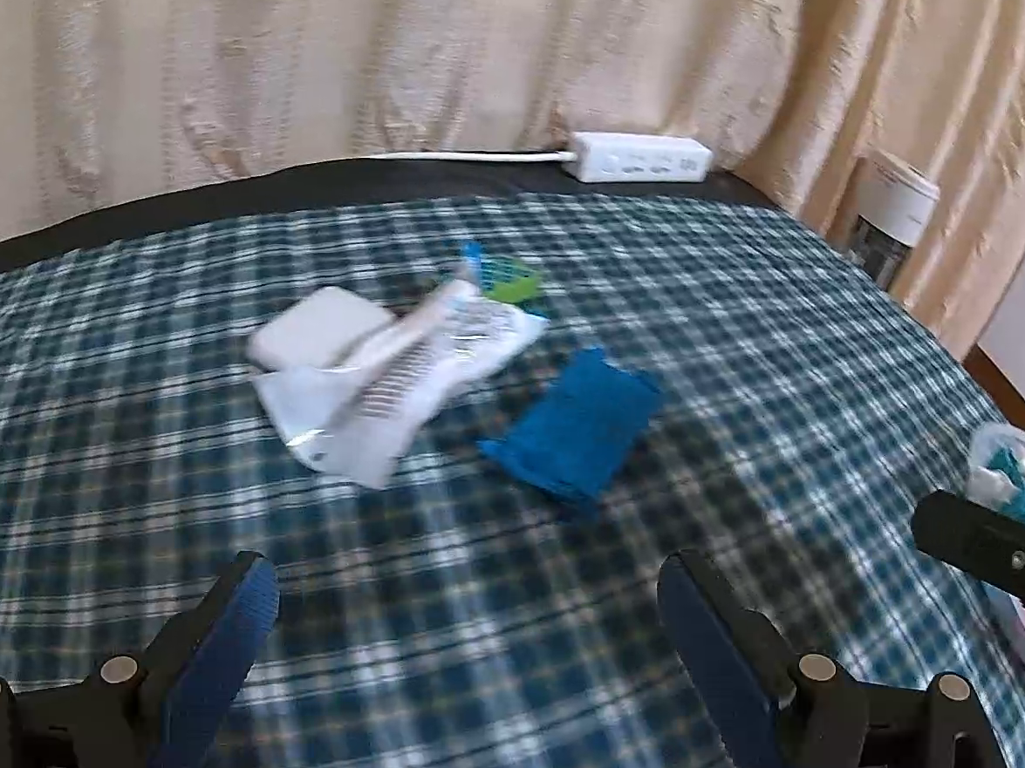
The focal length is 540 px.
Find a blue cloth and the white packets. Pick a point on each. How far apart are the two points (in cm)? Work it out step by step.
Blue cloth: at (570, 421), depth ≈ 22.8 cm
White packets: at (381, 389), depth ≈ 21.0 cm
Gap in the image plane ≈ 7.9 cm
Depth gap = 22.8 - 21.0 = 1.8 cm
Total distance = sqrt(gap in the image plane^2 + depth gap^2) = sqrt(7.9^2 + 1.8^2) = 8.1 cm
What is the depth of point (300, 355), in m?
0.229
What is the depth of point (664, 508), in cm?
22.6
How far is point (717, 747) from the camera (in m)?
0.152
